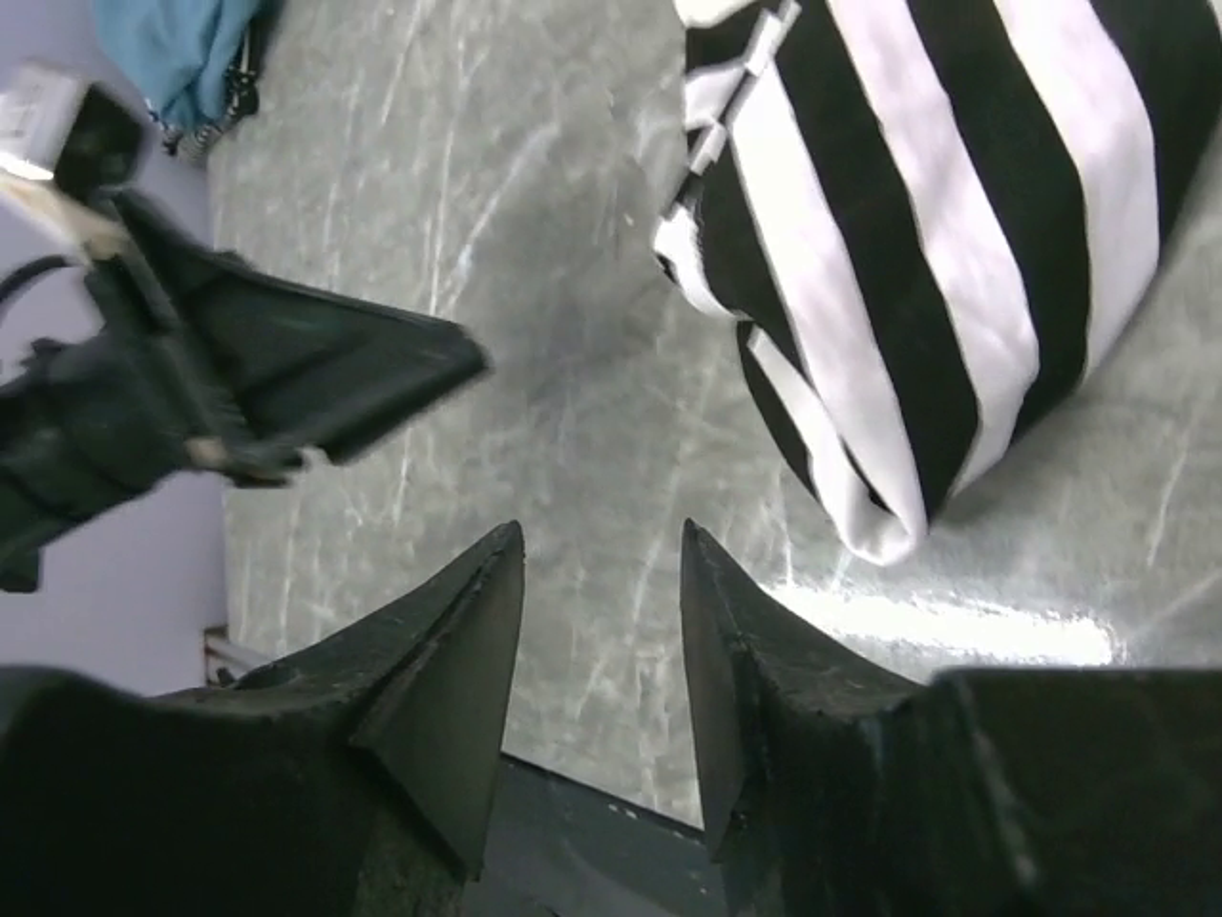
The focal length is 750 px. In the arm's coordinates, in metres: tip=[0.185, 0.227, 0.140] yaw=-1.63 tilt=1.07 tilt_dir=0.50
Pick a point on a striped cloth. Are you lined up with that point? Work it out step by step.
Striped cloth: at (927, 205)
Spot straight below the gripper: (842, 510)
Offset right in the picture: about 0.027 m
Offset up in the picture: about 0.080 m
Picture right, in the arm's axes = (cos(yaw), sin(yaw)) = (cos(-1.63), sin(-1.63)) = (-0.059, -0.998)
Picture up, in the arm's axes = (-sin(yaw), cos(yaw)) = (0.998, -0.059)
Move = offset right * picture right + offset up * picture up = 0.027 * (-0.059, -0.998) + 0.080 * (0.998, -0.059) = (0.078, -0.032) m
New position = tip + move = (0.185, 0.227) + (0.078, -0.032) = (0.263, 0.195) m
Distance to move = sqrt(0.078^2 + (-0.032)^2) = 0.084 m
Lined up (within 0.02 m)? 0.084 >= 0.02, so no
